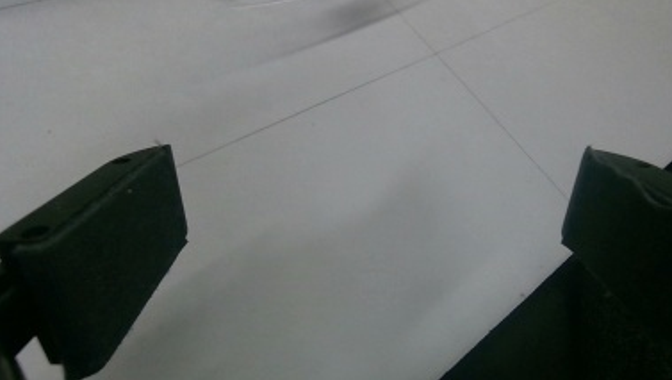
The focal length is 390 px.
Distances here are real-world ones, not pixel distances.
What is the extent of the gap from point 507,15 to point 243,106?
160mm

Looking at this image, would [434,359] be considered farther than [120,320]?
Yes

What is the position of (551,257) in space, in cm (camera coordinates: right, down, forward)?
(8.6, 2.7, 15.0)

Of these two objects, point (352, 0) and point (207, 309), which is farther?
point (352, 0)

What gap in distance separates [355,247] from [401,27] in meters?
0.119

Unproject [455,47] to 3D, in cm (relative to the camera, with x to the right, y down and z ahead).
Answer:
(6.1, -7.2, 19.5)

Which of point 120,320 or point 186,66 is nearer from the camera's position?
point 120,320

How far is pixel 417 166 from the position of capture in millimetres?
157

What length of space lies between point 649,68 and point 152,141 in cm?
26.7

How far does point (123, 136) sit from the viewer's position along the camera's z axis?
0.139 m

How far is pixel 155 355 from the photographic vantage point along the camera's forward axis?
110 millimetres

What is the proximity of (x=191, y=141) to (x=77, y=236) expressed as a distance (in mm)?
90

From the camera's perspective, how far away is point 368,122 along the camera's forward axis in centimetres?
16.2

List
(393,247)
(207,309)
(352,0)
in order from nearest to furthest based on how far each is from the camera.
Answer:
(207,309) < (393,247) < (352,0)

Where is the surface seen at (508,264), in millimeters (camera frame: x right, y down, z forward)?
(66, 29, 145)

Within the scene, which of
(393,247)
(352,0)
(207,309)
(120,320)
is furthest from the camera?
(352,0)

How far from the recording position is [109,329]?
6.4cm

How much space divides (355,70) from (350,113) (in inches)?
0.96

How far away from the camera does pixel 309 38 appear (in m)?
0.178

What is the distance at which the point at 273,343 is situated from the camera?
0.384ft

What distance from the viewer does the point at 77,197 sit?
0.210 feet

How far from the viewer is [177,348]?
11.2cm

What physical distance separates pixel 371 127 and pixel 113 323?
0.393ft
